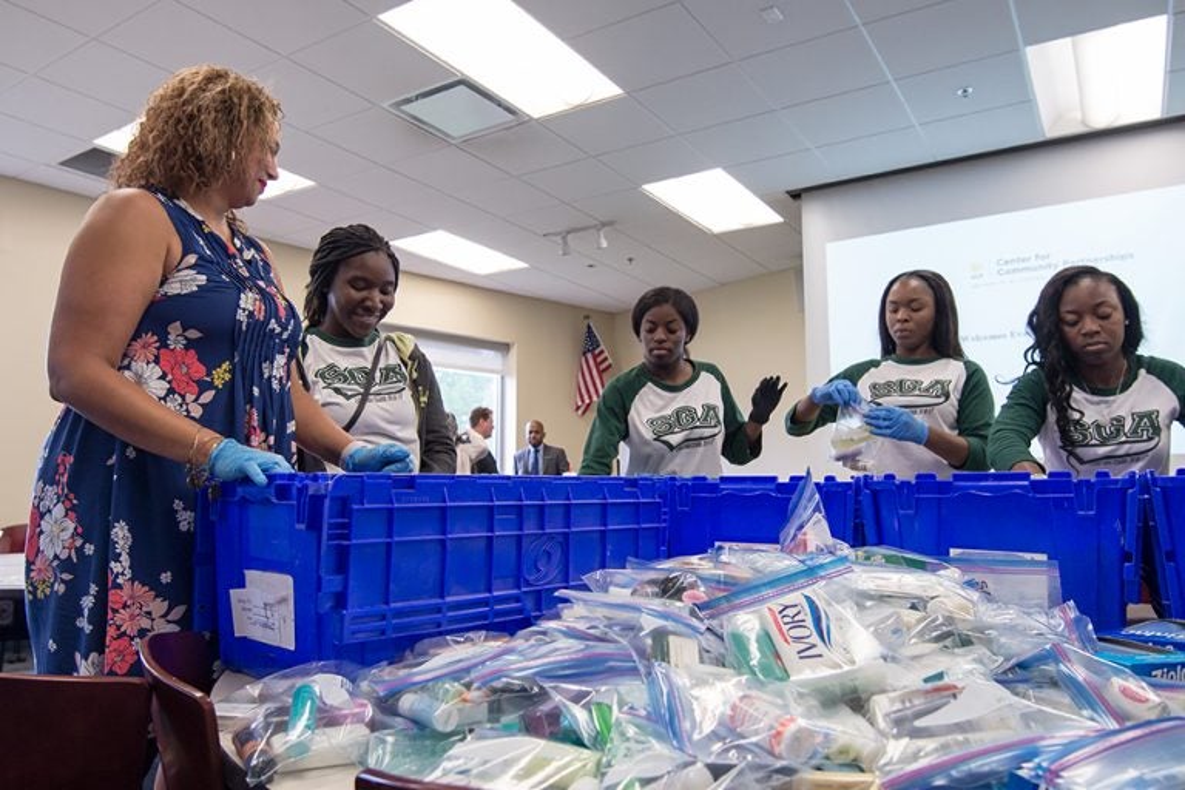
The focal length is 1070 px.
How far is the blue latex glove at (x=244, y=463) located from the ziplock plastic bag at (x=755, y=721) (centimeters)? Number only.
100.1
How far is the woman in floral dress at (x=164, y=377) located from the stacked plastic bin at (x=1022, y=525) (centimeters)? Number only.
161.1
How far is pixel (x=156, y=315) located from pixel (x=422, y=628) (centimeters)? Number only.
80.5
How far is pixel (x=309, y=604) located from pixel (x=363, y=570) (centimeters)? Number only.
9.5
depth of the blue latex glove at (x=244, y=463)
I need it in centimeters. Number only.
181.2
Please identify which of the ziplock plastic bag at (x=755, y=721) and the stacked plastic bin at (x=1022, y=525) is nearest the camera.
ziplock plastic bag
